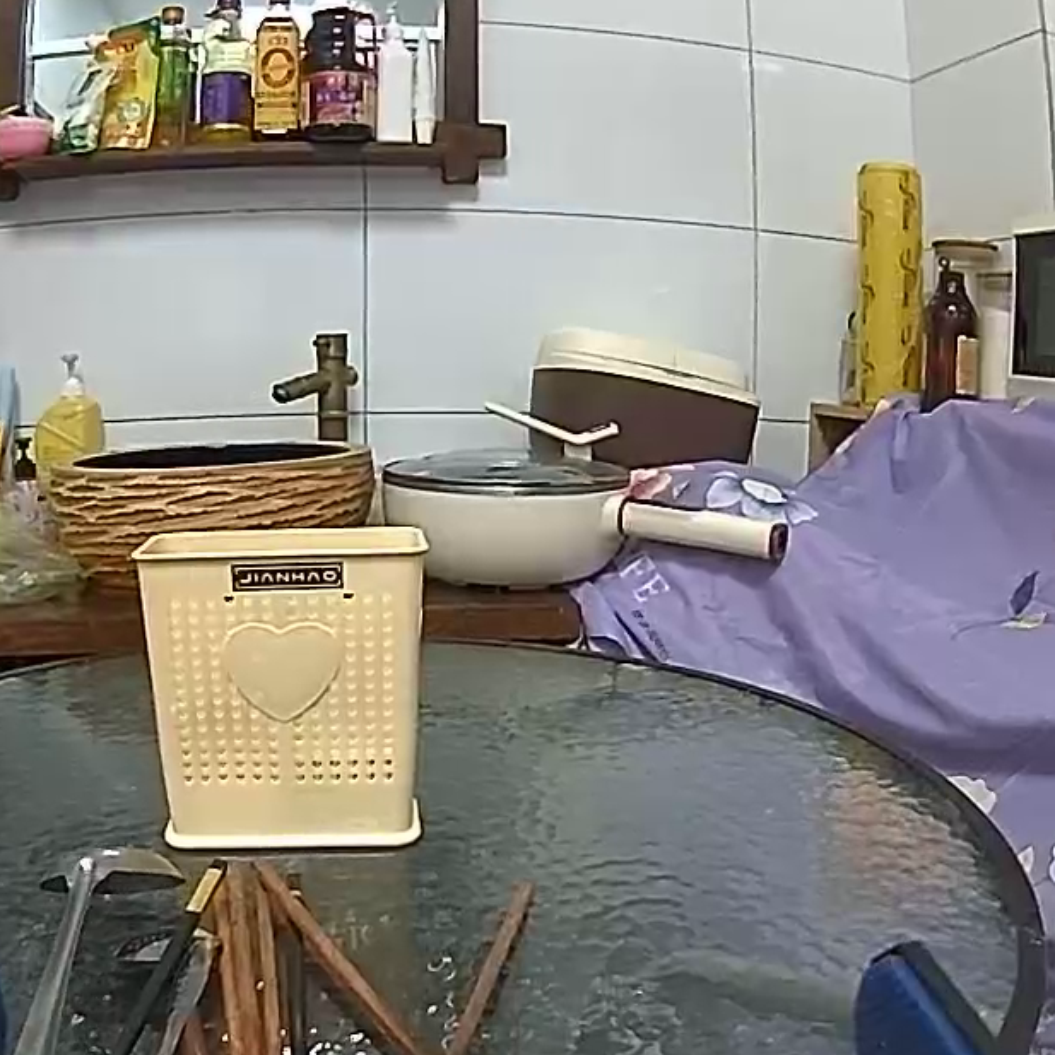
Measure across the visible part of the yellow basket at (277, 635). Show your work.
Real span ≈ 13.3 cm
Edge pixels: (154, 693), (418, 686)
Span in pixels = √((418 − 154)² + (693 − 686)²) = 264 px
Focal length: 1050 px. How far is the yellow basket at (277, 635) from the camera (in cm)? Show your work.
Depth = focal length × real span / span in pixels = 1050 × 13.3 / 264 = 52.9 cm
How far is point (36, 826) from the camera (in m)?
0.568
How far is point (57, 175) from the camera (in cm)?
132.2
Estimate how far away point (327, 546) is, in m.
0.556
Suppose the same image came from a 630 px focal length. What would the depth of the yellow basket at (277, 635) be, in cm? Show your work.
Depth = focal length × real span / span in pixels = 630 × 13.3 / 264 = 31.7 cm
